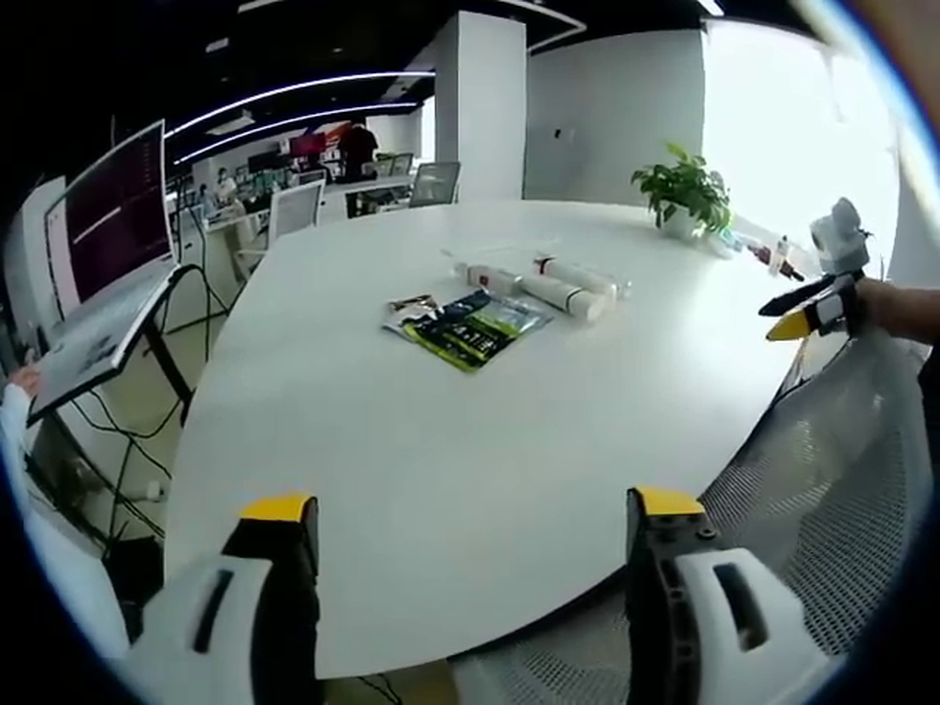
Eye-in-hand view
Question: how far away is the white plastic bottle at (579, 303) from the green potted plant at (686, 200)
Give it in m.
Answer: 0.822 m

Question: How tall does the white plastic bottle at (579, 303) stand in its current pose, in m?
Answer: 0.031 m

